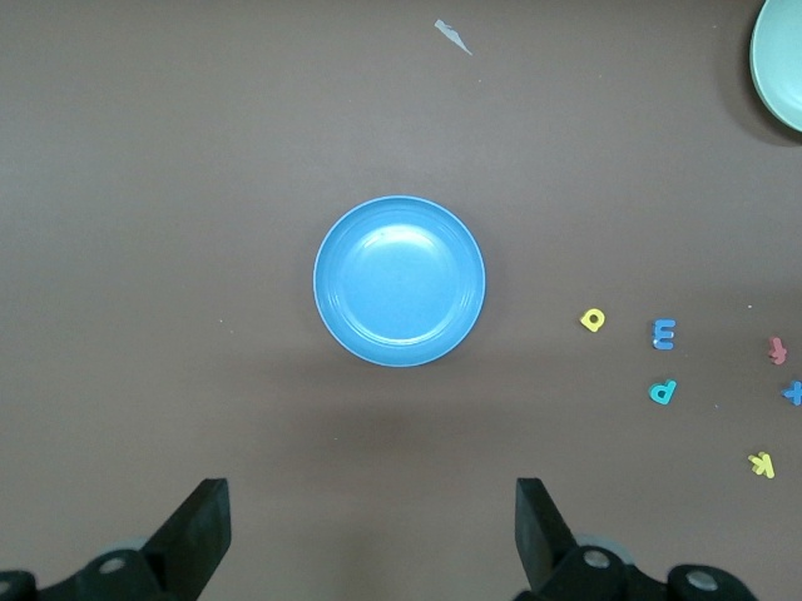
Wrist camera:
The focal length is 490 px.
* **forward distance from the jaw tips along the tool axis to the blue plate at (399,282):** 419 mm
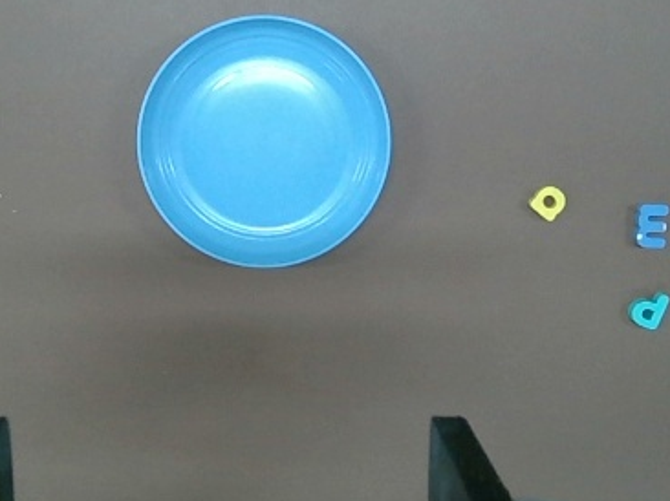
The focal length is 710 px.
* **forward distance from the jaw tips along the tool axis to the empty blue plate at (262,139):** 413 mm
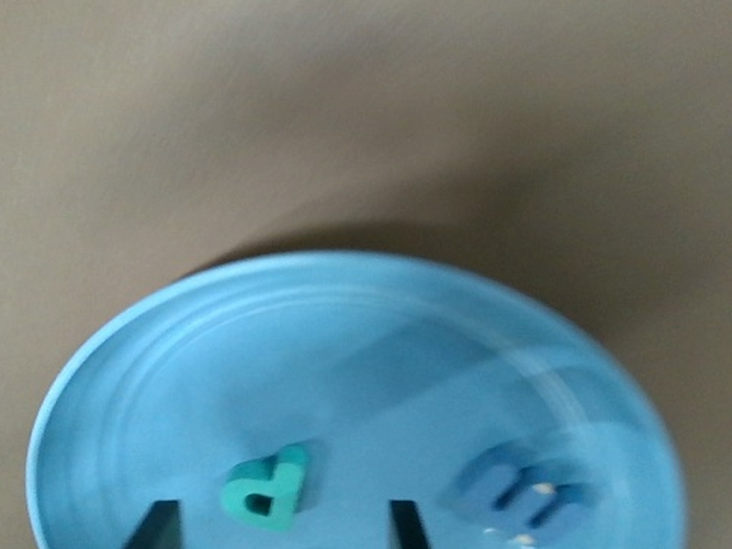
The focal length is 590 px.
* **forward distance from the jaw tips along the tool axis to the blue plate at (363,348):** 12 mm
